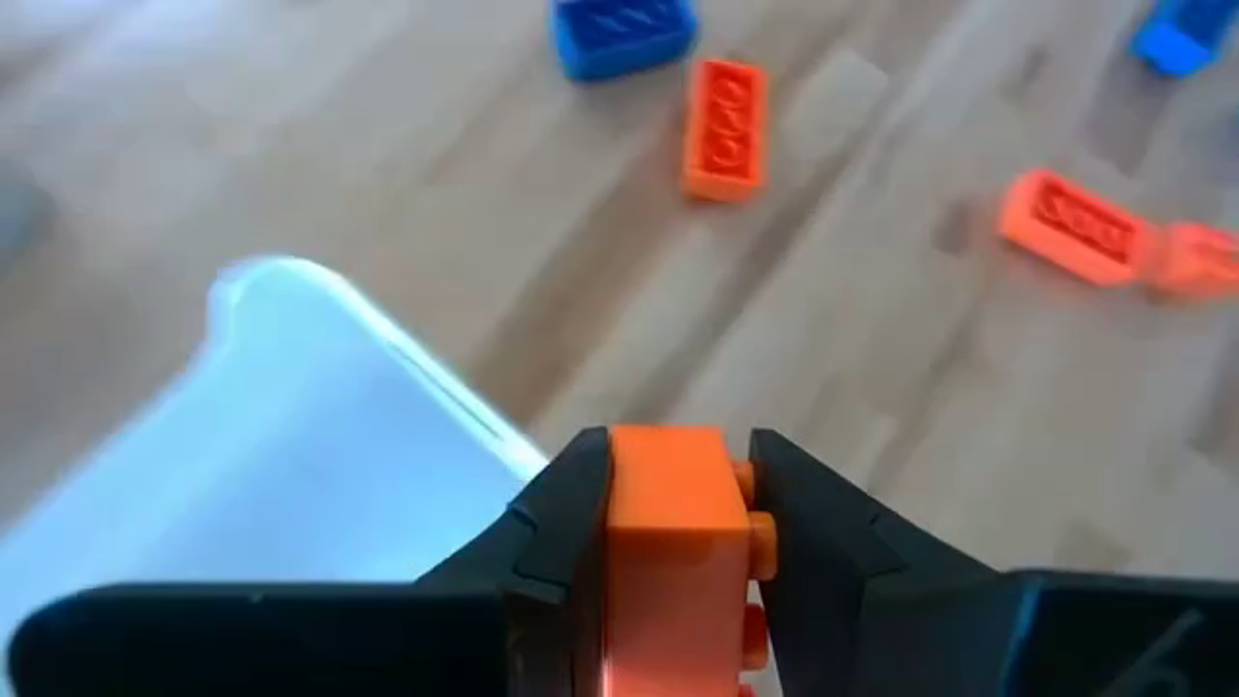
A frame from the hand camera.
the orange block at <725, 144> span across ... 4 cm
object length the orange block at <725, 144> ... 7 cm
the blue block at <622, 37> z-depth ... 30 cm
estimated 3D distance, the blue block at <622, 37> to the orange brick at <678, 515> ... 28 cm
depth of the orange block at <725, 144> ... 29 cm
